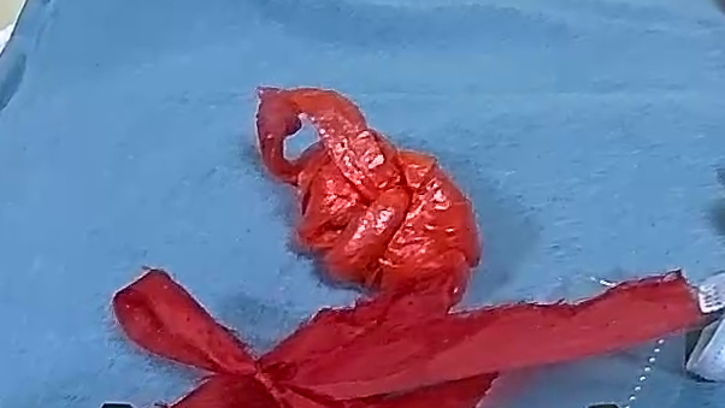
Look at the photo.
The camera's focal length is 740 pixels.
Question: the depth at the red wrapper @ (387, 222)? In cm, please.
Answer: Depth: 28.2 cm.

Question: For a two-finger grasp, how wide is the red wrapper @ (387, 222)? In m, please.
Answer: It measures about 0.052 m.

